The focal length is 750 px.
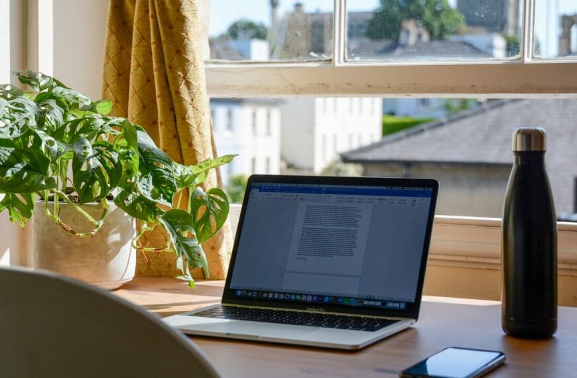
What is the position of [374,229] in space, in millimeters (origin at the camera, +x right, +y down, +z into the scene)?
(130, 61, 1126)

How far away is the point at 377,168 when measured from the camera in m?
19.6

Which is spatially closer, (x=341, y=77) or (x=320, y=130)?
(x=341, y=77)

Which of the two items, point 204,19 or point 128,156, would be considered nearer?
point 128,156

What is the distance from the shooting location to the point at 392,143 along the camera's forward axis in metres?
19.2

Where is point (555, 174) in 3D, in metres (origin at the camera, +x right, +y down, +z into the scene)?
(7.46, -0.40, 20.86)

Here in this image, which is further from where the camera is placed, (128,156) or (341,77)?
(341,77)

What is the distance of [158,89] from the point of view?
141 cm

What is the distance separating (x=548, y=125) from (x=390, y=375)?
21.0 metres

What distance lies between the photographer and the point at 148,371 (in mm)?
521

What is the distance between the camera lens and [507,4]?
148 cm

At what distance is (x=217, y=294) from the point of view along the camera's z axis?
126cm

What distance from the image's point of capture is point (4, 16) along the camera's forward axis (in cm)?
151

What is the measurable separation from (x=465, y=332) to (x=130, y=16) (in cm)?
92

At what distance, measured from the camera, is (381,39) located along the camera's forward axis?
5.18 feet

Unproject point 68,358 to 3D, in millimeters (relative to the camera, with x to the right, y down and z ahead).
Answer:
(-159, 122, 539)

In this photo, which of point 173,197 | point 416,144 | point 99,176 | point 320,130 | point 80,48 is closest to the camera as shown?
point 99,176

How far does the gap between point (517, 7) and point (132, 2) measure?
0.76 metres

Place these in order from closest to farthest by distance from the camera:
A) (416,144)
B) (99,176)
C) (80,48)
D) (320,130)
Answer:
(99,176) → (80,48) → (416,144) → (320,130)

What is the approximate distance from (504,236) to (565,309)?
0.26m

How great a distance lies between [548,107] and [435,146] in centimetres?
349

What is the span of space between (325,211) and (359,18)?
572 millimetres

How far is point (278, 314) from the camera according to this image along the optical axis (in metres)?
1.09
